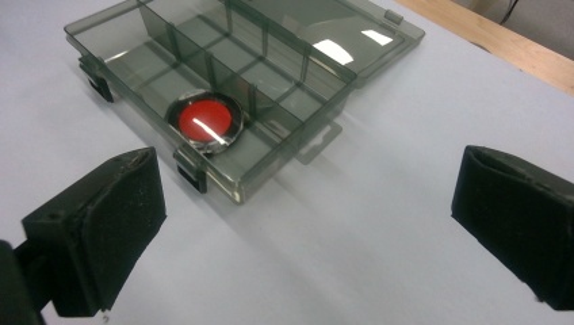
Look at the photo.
**Which lies at a shorter distance from the camera: the surface at (103, 148) or the surface at (157, 202)? Answer in a sentence.**
In the comparison between the surface at (103, 148) and the surface at (157, 202), the closer to the camera is the surface at (157, 202).

**Check: the surface at (375, 264) nearer than 10 centimeters to camera? True or false?**
False

**Where along the depth axis is the round red disc @ (207, 121), counting from the camera? Answer in a sentence.**
The round red disc @ (207, 121) appears at a camera distance of 23.2 centimeters.

**As seen in the photo, which lies farther from the camera: the surface at (152, 50) or the surface at (455, 259)? Answer in a sentence.**
Ranking the surface at (152, 50) and the surface at (455, 259) by depth, the farther comes out as the surface at (152, 50).

**Let me know the depth of the surface at (418, 126). Answer in a sentence.**
The range from the camera to the surface at (418, 126) is 25.7 centimeters.

**How far is the surface at (15, 155) from me, looking through this camera? Answer in a sentence.**
The camera depth at the surface at (15, 155) is 21.5 centimeters.

